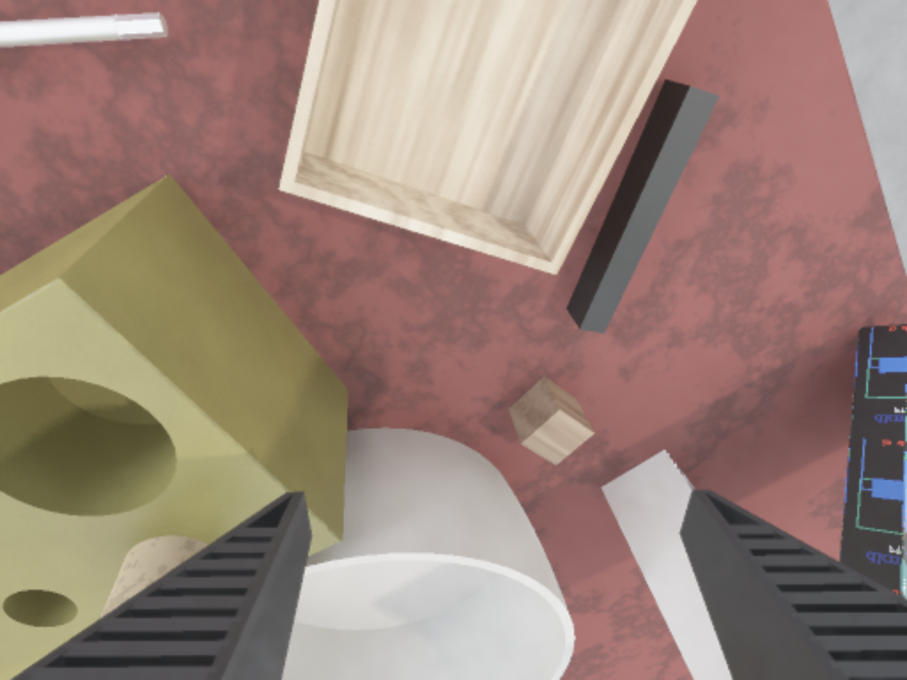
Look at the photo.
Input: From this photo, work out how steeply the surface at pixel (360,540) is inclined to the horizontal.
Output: 89 degrees
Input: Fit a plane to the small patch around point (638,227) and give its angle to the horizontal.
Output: 1 degree
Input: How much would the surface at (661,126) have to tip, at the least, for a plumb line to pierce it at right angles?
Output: 89 degrees
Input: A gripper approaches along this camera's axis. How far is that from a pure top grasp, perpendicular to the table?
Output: 34 degrees
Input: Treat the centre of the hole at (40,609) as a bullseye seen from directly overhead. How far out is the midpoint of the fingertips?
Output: 12.9 cm
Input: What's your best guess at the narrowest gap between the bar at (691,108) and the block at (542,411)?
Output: 3.1 cm
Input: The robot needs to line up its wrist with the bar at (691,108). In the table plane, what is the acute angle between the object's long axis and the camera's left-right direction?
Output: 74 degrees
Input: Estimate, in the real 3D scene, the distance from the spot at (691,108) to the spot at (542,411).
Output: 11.3 cm
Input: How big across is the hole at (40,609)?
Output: 1.8 cm
